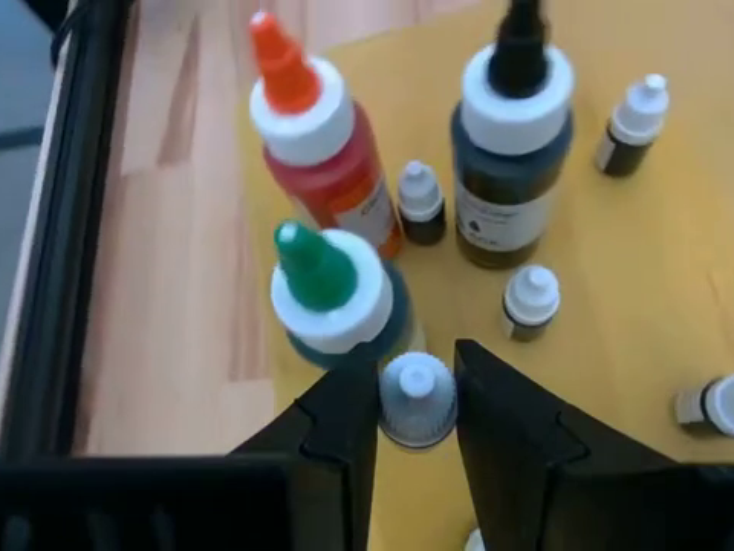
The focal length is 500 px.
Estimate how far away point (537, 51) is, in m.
0.114
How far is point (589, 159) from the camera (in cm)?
21.5
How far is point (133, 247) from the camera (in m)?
0.242
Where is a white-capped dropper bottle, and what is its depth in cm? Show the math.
Position in the image: (635, 124)
Edges: (614, 113), (655, 137)
Span in pixels = sqrt((655 - 614)^2 + (137 - 113)^2) = 48 px
Real span: about 1.7 cm
Depth = focal length * real span / span in pixels = 500 * 1.7 / 48 = 17.7 cm
